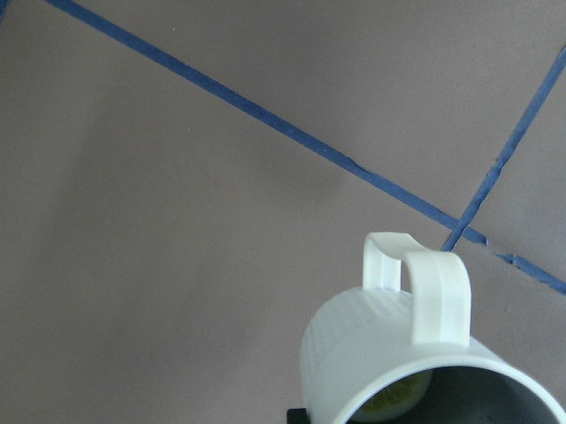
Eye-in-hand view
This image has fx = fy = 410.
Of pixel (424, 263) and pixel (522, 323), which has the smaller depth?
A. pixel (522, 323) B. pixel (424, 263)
B

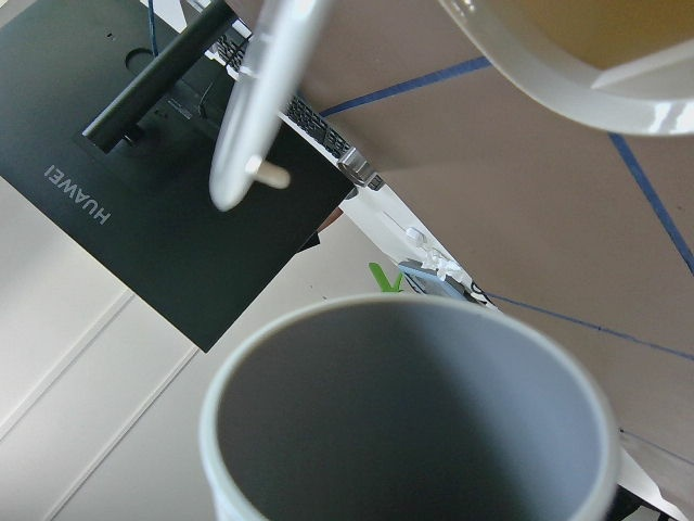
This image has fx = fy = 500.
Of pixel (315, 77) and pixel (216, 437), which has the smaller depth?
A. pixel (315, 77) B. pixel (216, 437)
B

